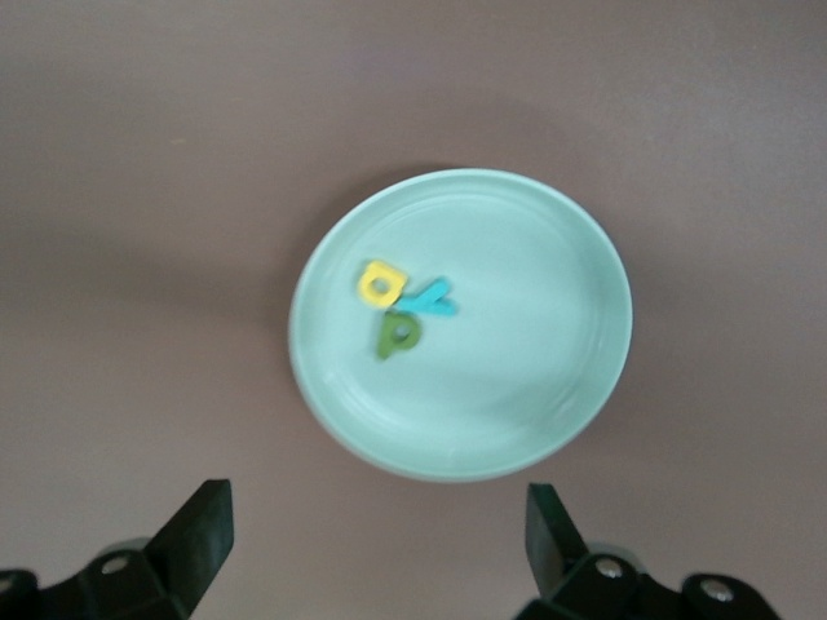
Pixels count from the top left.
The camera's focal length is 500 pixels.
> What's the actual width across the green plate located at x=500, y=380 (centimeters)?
19.8 cm.
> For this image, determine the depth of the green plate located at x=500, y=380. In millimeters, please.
327 mm.
